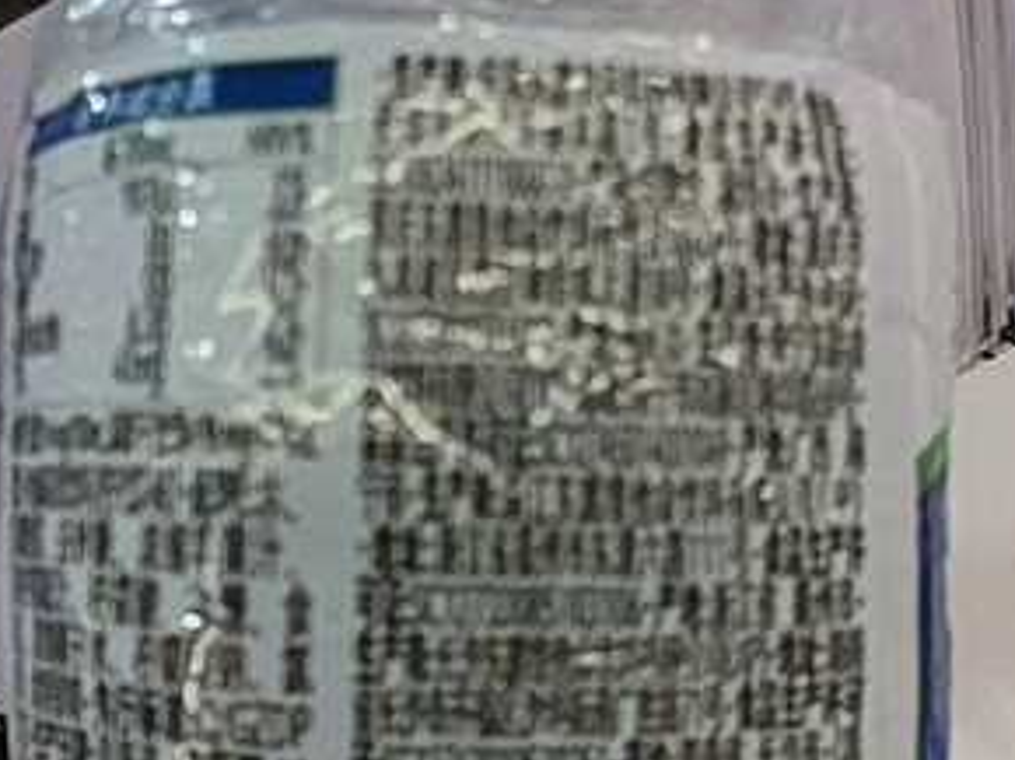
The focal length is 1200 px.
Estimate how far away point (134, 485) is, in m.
0.053
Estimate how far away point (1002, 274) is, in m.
0.856
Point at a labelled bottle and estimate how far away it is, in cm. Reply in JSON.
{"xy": [477, 267], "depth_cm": 5.3}
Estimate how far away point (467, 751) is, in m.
0.050
